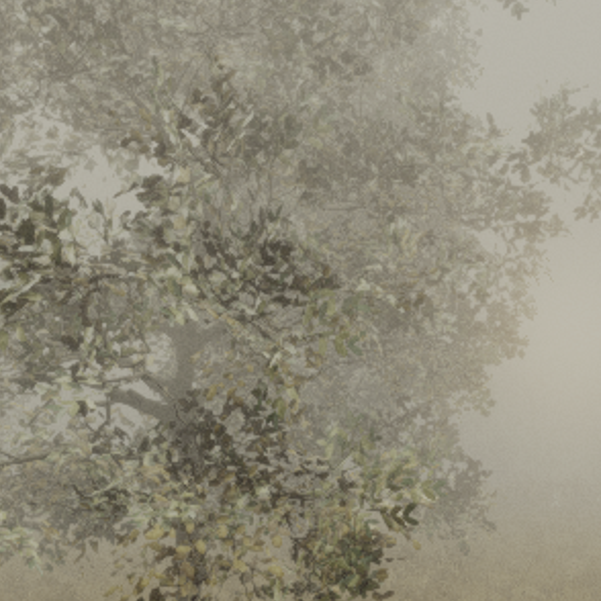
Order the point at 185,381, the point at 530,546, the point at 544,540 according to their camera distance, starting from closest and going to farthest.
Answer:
the point at 185,381, the point at 530,546, the point at 544,540

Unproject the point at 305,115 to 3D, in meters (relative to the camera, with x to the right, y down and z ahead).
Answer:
(0.15, -4.49, 15.17)

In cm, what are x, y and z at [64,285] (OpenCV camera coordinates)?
(-209, -20, 610)

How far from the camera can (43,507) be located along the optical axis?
15125 mm

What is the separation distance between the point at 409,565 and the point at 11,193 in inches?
590

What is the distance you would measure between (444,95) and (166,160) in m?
7.15

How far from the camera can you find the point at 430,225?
16479 mm

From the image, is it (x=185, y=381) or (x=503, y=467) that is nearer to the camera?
(x=185, y=381)

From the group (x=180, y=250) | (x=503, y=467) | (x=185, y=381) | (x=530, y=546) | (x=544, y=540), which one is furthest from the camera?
(x=503, y=467)

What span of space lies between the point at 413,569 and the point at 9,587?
31.1 feet

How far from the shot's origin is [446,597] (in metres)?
14.4

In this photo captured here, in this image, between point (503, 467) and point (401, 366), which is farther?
point (503, 467)

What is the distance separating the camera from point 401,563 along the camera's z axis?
18052 millimetres

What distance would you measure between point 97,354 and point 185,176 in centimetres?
247

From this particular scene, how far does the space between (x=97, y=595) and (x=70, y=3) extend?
452 inches

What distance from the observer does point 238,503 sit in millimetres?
8489

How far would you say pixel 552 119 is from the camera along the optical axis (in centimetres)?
1119

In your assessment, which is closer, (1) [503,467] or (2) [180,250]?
(2) [180,250]

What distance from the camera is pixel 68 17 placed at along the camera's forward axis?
708 centimetres

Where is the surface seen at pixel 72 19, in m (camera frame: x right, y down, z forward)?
(-2.51, -3.16, 7.12)

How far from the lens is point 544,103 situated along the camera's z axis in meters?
11.3
